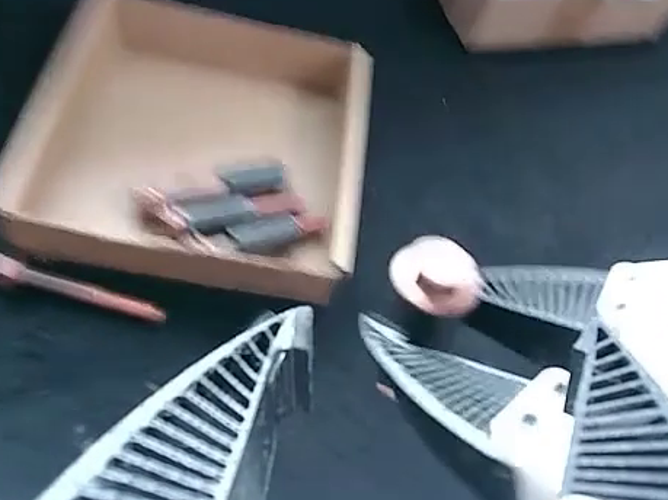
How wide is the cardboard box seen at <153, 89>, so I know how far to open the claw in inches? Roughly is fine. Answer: 7 inches.
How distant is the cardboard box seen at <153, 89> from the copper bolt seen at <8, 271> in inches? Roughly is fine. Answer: 5 inches.
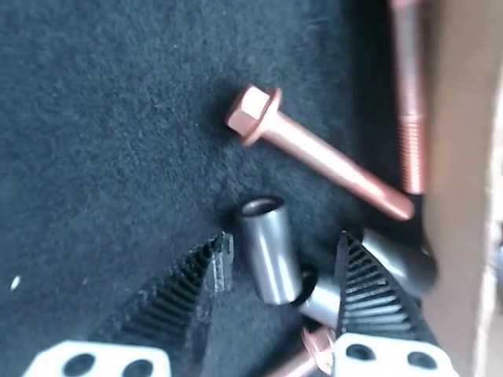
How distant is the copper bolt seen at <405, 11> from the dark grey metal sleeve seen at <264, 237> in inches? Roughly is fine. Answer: 4 inches.
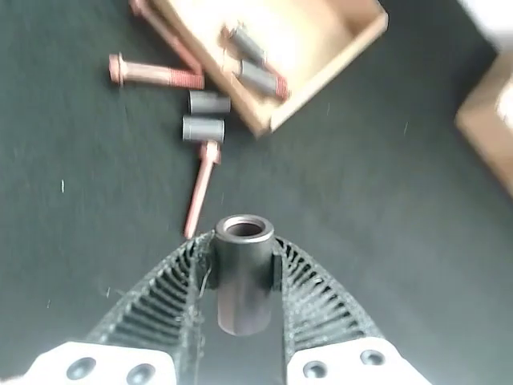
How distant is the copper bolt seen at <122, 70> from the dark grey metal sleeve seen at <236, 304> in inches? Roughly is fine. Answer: 10 inches.
